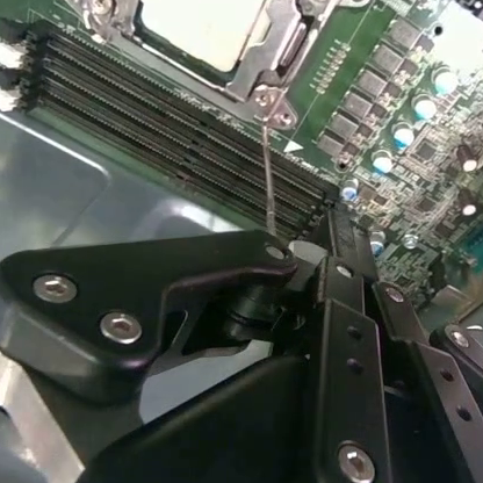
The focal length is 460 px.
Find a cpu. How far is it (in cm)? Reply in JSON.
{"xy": [196, 17], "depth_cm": 17.1}
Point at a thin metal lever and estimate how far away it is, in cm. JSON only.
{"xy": [269, 177], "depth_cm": 21.3}
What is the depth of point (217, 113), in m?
0.200
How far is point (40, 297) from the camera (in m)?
0.067
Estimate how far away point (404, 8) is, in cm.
16.8
